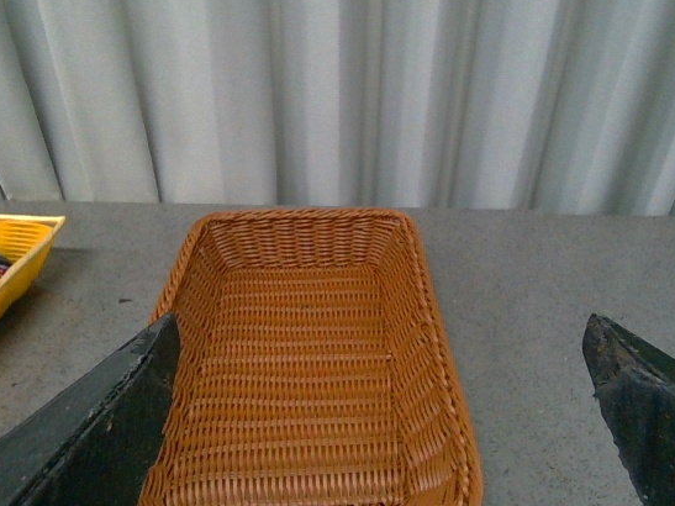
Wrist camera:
(1) you're the gripper. is the basket @ (318, 394) less than 20 cm from your fingertips?
Options: No | Yes
Solution: No
